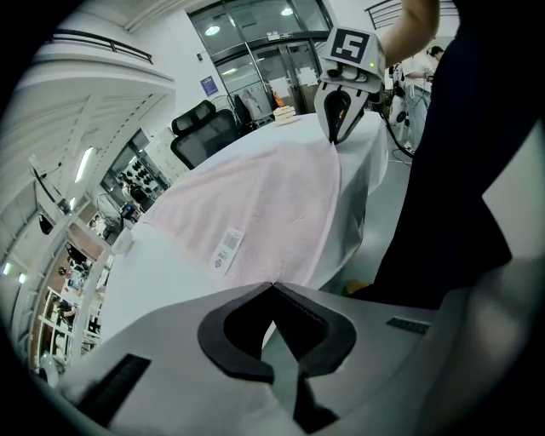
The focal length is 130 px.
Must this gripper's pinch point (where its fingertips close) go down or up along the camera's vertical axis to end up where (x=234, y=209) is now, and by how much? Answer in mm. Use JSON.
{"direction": "up", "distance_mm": 65}

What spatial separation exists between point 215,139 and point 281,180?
0.933m

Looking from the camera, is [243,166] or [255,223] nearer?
[255,223]

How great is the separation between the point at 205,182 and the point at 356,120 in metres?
0.362

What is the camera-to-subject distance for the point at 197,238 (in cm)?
17.3

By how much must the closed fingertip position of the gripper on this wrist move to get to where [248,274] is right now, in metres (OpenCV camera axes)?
(-0.031, -0.001, 0.002)

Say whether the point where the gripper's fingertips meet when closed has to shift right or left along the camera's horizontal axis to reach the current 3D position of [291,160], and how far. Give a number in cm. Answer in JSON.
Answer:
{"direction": "right", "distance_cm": 2.7}

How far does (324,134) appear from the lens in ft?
0.965

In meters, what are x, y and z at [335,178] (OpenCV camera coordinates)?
(0.084, -0.053, 0.160)

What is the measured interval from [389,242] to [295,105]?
13.204ft

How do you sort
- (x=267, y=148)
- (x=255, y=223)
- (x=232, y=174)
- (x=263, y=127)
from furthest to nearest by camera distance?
(x=263, y=127)
(x=267, y=148)
(x=232, y=174)
(x=255, y=223)

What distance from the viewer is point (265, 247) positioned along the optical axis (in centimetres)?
12.6

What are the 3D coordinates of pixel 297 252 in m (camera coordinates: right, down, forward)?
(0.023, 0.032, 0.115)

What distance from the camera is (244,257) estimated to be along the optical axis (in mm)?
126

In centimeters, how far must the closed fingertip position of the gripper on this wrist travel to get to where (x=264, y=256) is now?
2.5

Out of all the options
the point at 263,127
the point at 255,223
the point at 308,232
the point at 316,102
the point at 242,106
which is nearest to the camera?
the point at 308,232

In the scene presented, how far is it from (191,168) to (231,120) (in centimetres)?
47.1

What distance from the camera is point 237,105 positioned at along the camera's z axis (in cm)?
246.4

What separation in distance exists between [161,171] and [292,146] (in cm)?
410.8

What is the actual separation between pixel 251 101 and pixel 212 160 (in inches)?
129.16

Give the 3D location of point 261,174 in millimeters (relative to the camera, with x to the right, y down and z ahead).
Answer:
(-20, -79, 229)

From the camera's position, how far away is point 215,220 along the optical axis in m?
0.185

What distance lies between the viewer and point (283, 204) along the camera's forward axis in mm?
158

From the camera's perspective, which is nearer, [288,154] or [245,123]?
[288,154]

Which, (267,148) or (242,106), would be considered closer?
(267,148)

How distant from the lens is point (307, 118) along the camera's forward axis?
1.604ft

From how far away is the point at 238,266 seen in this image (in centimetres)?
12.1
